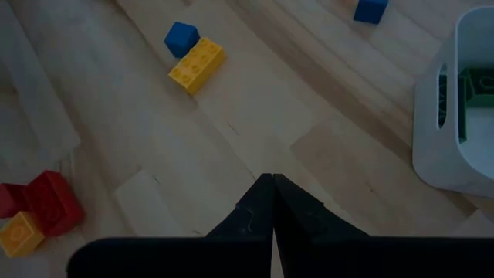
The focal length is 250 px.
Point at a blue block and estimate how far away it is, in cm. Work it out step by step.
Position in the image: (182, 38)
Endpoints: (169, 50), (192, 25)
Apparent size = sqrt((192 - 169)^2 + (50 - 25)^2) = 34 px
Physical size ≈ 3.9 cm
Depth = focal length * physical size / apparent size = 250 * 3.9 / 34 = 28.7 cm
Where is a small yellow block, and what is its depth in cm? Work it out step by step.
Position in the image: (197, 65)
Endpoints: (180, 84), (217, 44)
Apparent size = sqrt((217 - 180)^2 + (84 - 44)^2) = 54 px
Physical size ≈ 6.3 cm
Depth = focal length * physical size / apparent size = 250 * 6.3 / 54 = 29.2 cm
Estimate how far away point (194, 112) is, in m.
0.291
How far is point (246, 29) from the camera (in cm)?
31.7
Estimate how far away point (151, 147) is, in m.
0.285
